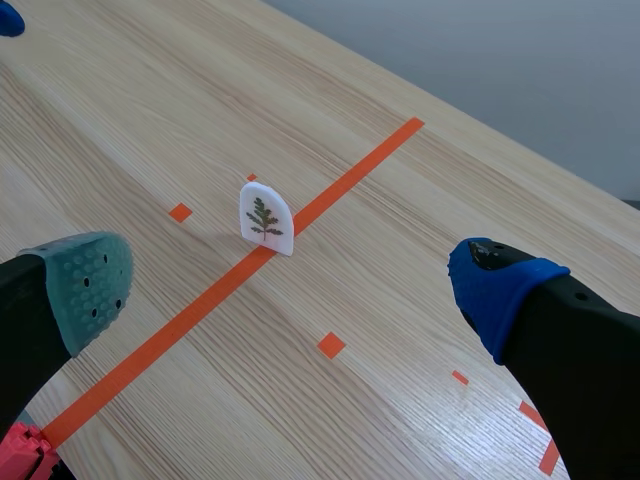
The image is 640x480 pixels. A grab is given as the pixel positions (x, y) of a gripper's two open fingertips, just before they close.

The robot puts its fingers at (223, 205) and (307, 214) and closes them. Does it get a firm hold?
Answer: Yes

